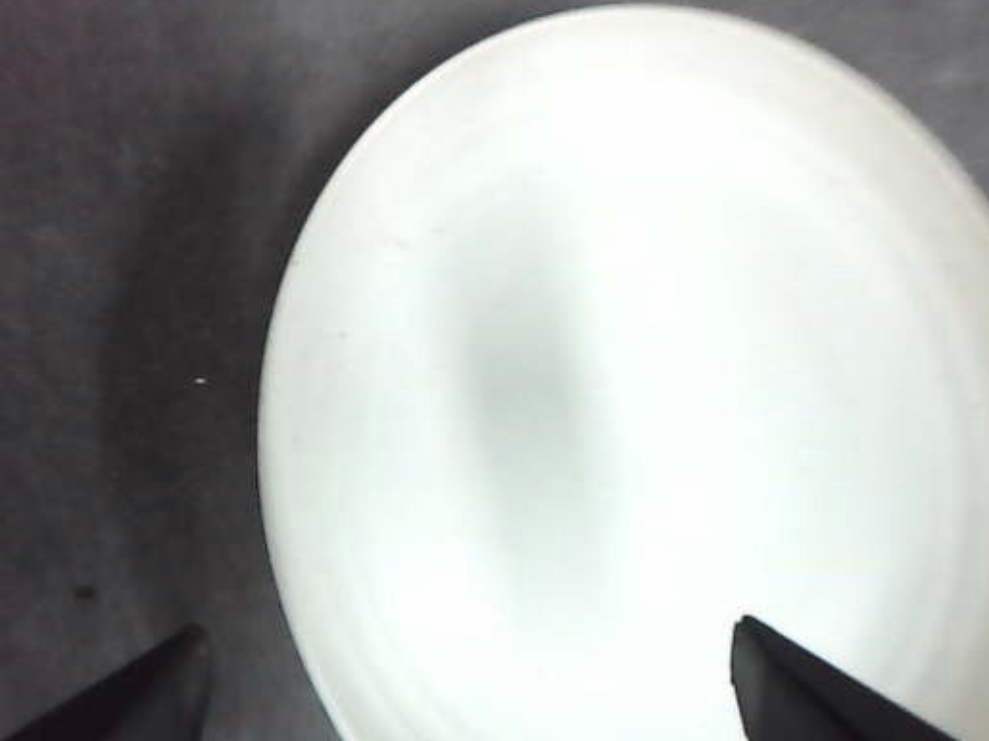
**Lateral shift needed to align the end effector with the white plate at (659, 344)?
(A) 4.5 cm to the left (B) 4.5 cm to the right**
(B) 4.5 cm to the right

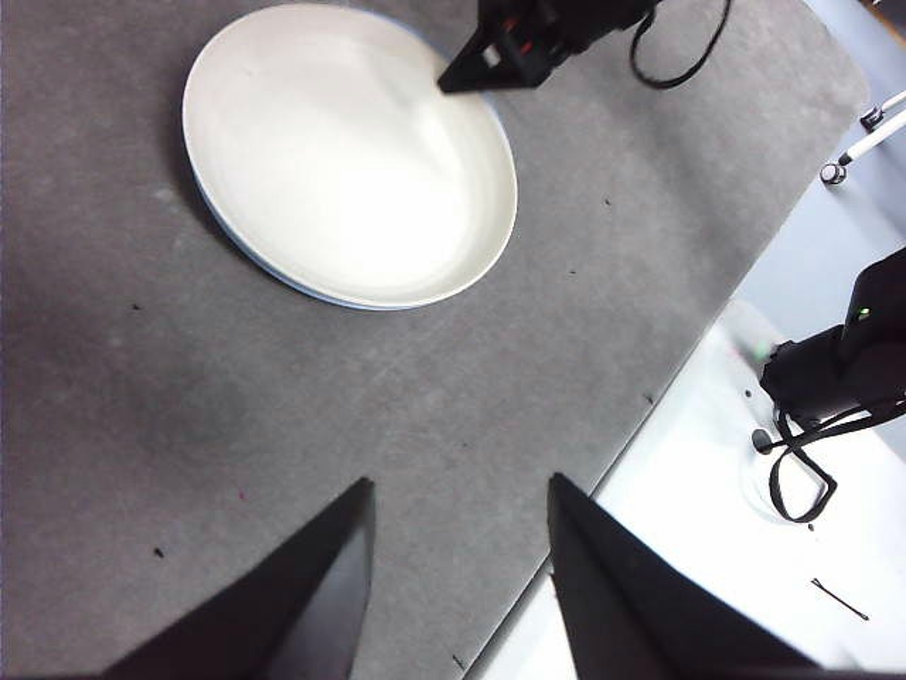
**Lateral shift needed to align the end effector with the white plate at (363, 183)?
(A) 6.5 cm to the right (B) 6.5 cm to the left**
(B) 6.5 cm to the left

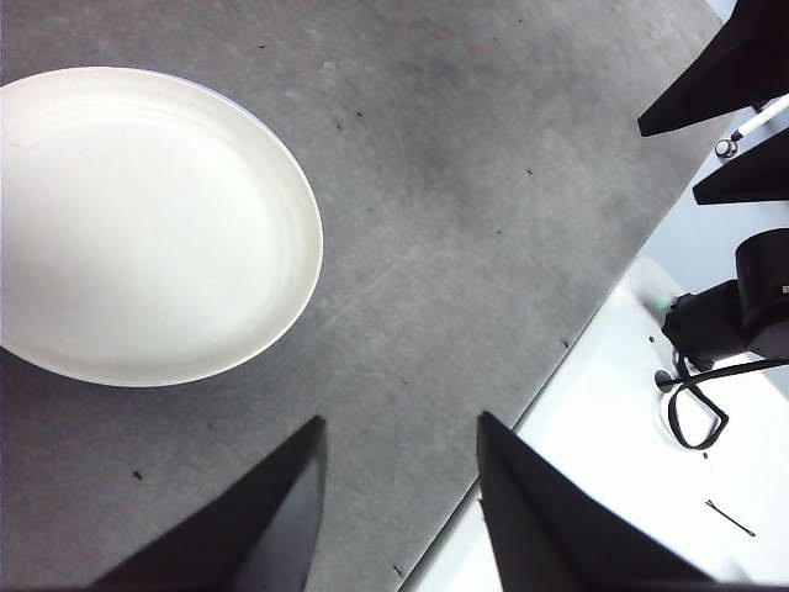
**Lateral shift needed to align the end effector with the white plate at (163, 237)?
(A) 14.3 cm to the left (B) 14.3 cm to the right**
(A) 14.3 cm to the left

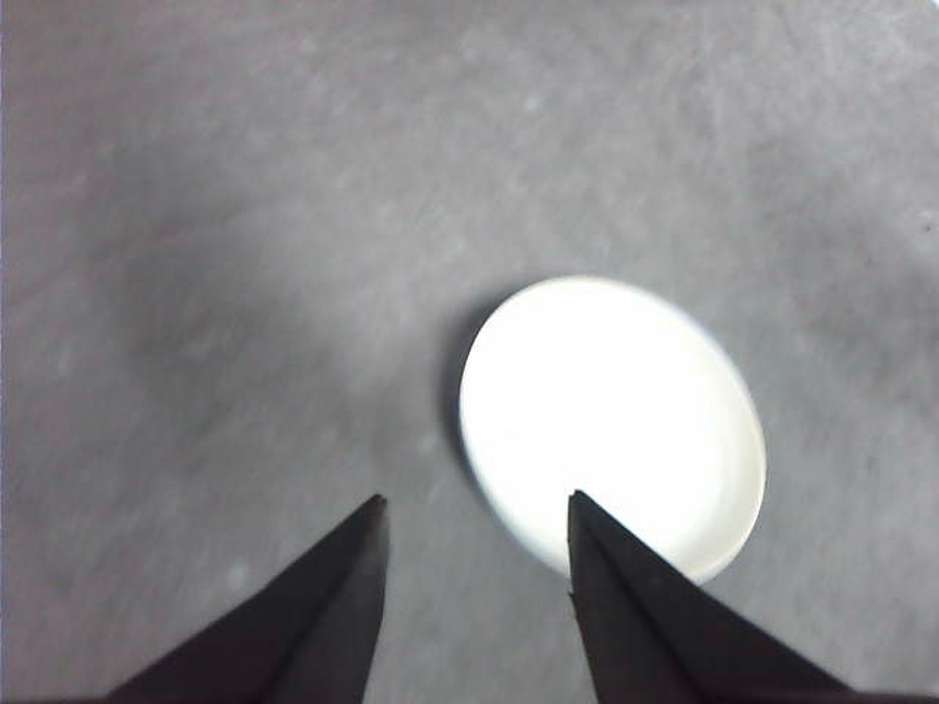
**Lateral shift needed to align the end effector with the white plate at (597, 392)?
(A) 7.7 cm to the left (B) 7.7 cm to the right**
(B) 7.7 cm to the right

